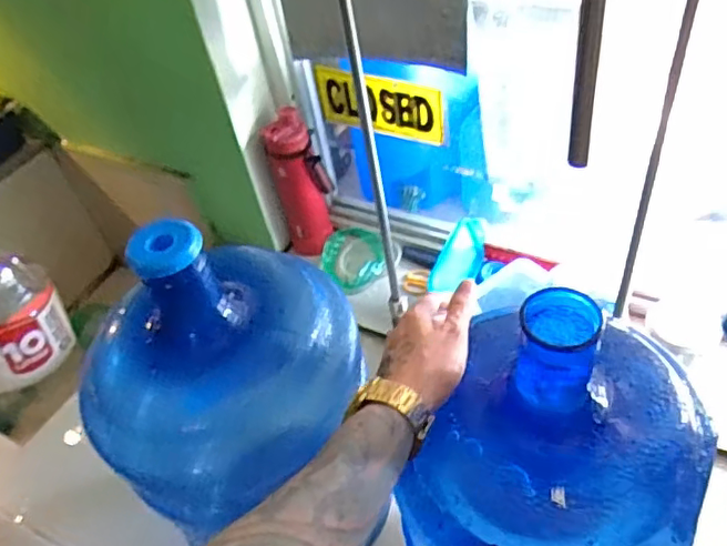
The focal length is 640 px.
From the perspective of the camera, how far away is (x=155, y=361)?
0.564 metres

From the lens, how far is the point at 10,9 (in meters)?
1.183

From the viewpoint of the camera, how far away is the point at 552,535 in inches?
16.23

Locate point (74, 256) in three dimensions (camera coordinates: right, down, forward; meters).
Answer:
(-0.640, -0.036, 1.467)

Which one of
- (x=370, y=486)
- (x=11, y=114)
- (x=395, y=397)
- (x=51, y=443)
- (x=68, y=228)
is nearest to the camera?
(x=370, y=486)

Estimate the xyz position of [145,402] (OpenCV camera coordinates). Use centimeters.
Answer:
(-18.6, 11.1, 56.1)

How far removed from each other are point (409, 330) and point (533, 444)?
0.414 feet

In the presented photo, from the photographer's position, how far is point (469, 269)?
103.6cm

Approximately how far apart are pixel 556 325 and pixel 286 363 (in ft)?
0.786

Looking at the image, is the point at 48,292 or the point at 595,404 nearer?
the point at 595,404

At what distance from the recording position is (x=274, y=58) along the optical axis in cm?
102.6

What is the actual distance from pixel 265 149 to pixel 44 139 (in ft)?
1.854

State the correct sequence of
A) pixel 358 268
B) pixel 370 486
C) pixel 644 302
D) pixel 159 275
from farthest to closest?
pixel 358 268 > pixel 644 302 > pixel 159 275 > pixel 370 486

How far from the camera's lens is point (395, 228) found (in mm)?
1143

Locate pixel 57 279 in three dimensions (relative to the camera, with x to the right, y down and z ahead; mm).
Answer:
(-666, 13, 1442)

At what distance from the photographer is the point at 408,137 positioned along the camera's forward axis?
1022 millimetres

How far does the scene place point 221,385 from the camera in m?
0.550

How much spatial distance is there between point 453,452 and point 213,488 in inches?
8.04

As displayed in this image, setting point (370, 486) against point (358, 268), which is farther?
point (358, 268)

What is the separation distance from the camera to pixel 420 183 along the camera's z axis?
1165 millimetres

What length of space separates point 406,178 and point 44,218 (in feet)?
2.548

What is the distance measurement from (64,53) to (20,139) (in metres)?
0.203

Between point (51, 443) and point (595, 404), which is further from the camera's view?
point (51, 443)
